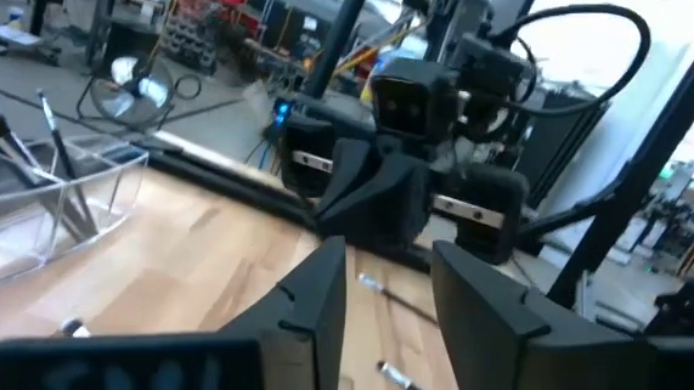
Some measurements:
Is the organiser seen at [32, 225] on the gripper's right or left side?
Left
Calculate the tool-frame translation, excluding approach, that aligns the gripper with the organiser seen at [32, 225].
11.0in left and 3.3in down
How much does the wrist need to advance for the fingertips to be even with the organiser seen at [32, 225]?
7.6in
